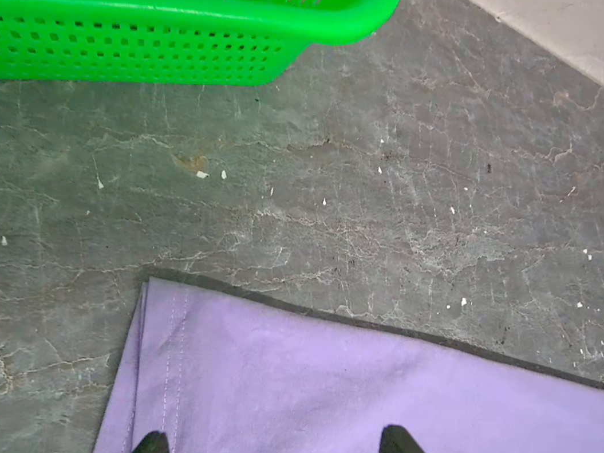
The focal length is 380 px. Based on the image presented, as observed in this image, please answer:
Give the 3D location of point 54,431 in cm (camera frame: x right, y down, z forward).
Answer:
(-11.9, 9.2, 17.3)

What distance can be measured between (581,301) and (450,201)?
6.24 inches

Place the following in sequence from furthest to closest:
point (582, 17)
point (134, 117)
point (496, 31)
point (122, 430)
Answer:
point (582, 17)
point (496, 31)
point (134, 117)
point (122, 430)

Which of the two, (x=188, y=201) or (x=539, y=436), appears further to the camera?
(x=539, y=436)

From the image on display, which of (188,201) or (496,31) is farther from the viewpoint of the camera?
(496,31)

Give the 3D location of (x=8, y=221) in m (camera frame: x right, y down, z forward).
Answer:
(-0.150, -0.002, 0.186)

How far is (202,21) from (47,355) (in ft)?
0.537

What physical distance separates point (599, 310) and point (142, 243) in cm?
40.1

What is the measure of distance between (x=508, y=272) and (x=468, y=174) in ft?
0.273

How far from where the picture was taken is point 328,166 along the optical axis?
0.281m

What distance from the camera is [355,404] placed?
0.238 m

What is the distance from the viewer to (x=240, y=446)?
0.668 ft

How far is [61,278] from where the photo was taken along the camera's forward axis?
19.0 centimetres

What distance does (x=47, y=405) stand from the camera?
0.571ft

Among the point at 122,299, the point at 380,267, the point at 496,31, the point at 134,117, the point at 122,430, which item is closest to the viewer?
the point at 122,430

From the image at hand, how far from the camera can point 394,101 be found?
1.069 ft

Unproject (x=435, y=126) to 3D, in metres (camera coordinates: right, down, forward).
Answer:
(0.112, -0.079, 0.339)

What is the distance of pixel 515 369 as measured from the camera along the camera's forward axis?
0.985ft

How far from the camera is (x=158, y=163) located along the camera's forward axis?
0.747ft

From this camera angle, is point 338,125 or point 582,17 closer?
point 338,125

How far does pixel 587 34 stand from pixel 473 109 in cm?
21.5

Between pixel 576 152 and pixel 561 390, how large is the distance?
0.763 feet

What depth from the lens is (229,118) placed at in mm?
256
